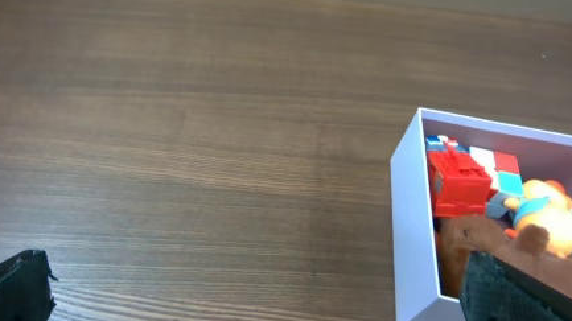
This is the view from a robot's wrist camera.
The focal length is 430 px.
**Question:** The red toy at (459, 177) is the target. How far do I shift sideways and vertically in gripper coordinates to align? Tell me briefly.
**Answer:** It's 177 mm to the right and 139 mm down.

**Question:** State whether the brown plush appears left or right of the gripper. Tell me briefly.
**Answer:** Right, judging by the image.

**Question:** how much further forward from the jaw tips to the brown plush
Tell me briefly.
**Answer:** 214 mm from the fingertips.

